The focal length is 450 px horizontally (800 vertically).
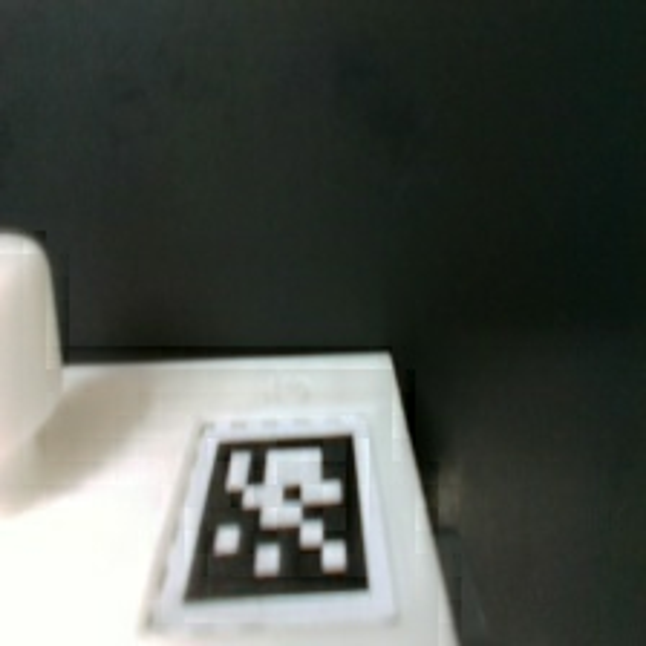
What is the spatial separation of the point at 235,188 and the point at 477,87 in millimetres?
41

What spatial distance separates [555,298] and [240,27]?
60 mm

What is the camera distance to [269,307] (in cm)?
8.1

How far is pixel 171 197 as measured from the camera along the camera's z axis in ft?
0.252

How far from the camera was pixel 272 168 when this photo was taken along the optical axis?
76 millimetres

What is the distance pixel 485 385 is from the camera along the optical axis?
0.084 metres

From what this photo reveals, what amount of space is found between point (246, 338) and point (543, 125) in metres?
0.054

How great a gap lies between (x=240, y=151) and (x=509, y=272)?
0.048 m

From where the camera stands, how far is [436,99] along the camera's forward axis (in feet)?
0.244

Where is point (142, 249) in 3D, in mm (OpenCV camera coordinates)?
(-32, -7, 79)

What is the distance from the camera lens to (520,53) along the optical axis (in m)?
0.073

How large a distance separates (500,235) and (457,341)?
0.042 ft

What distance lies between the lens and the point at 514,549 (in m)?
0.090

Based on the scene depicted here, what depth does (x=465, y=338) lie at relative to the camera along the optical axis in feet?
0.270

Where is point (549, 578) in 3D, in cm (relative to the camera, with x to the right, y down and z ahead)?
(4.4, 2.9, 9.2)

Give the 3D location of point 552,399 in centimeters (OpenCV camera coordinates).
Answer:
(4.2, 0.8, 8.5)

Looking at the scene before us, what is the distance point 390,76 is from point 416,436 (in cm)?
3.7

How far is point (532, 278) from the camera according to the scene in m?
0.080
